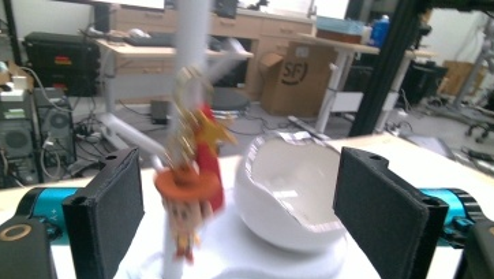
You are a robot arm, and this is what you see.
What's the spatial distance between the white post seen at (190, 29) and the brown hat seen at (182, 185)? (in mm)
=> Looks like 92 millimeters.
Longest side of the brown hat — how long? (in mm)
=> Looks like 40 millimeters.
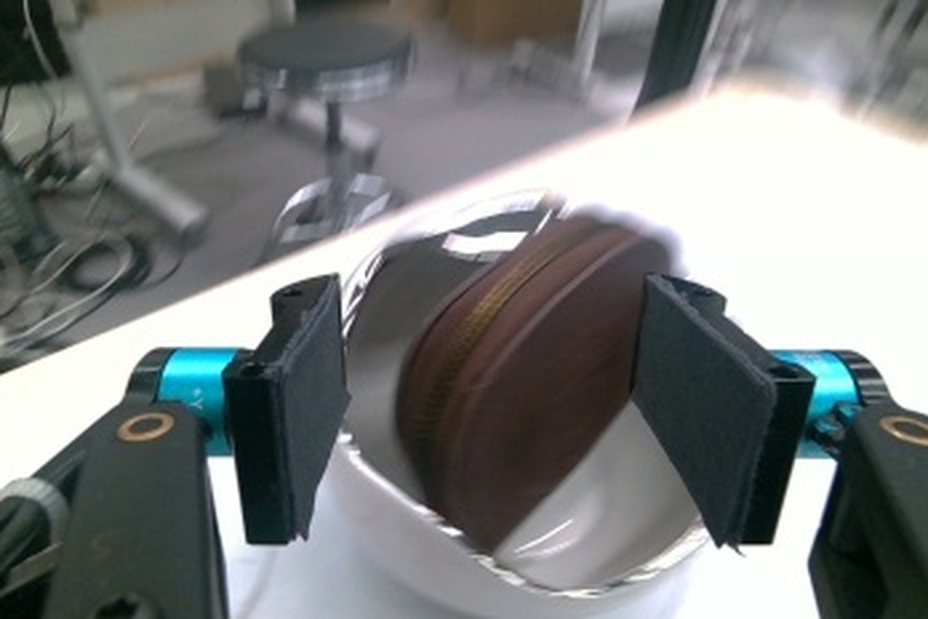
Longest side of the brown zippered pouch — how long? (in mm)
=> Looks like 89 millimeters.
